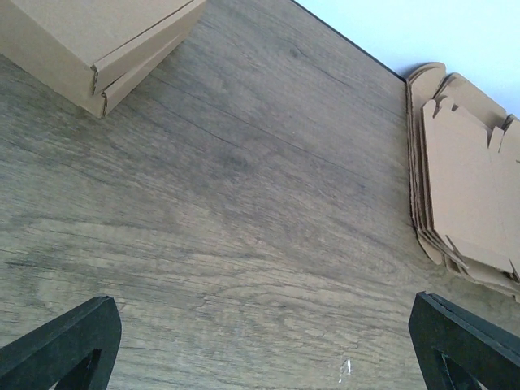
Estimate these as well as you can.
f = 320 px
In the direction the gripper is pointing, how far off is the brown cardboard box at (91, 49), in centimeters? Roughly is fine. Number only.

15

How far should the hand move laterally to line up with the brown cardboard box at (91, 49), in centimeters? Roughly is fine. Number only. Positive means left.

11

